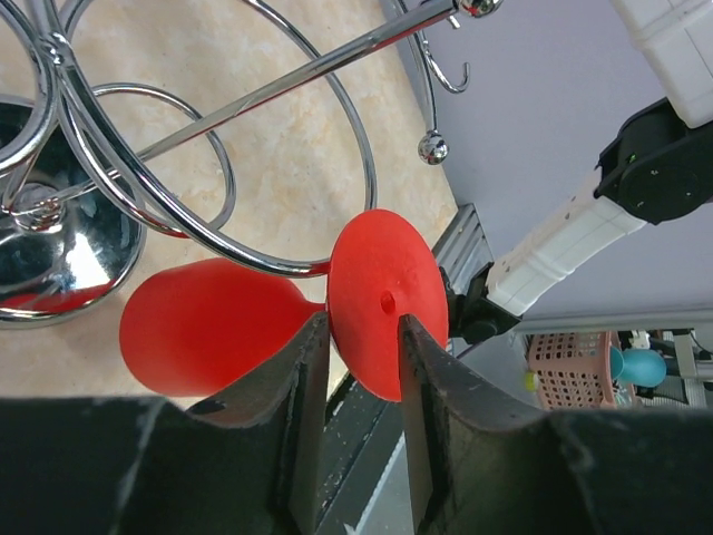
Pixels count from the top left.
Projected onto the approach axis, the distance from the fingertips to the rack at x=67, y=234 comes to 11cm.
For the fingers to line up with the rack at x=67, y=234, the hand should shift 20cm left.
